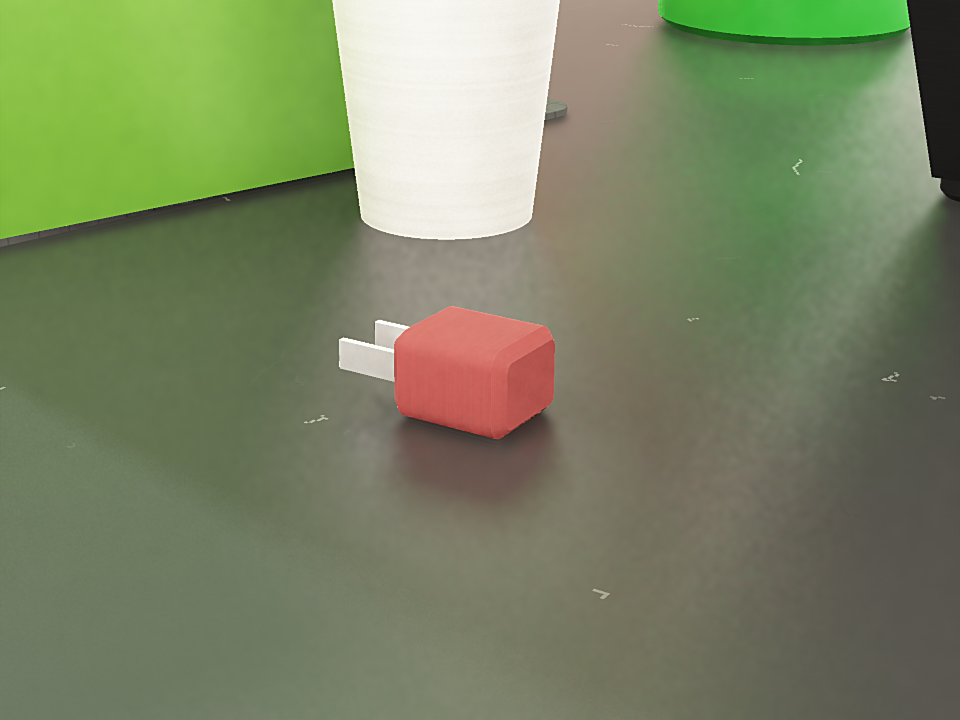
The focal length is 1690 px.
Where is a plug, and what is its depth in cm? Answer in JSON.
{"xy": [461, 369], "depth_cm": 32.7}
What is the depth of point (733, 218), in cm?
47.5
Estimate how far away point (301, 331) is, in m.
0.388
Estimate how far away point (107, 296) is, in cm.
41.0
